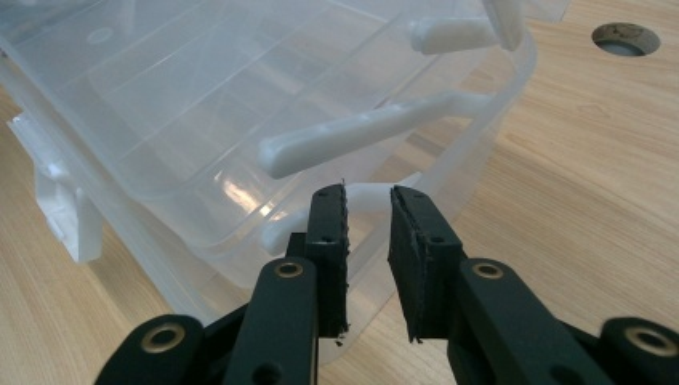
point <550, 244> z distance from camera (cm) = 20.5
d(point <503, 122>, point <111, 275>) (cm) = 30.0
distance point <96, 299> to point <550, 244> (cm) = 28.5
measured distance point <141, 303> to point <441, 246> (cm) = 21.2
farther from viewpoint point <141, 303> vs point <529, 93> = point <529, 93>
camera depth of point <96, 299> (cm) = 22.3
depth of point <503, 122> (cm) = 26.3
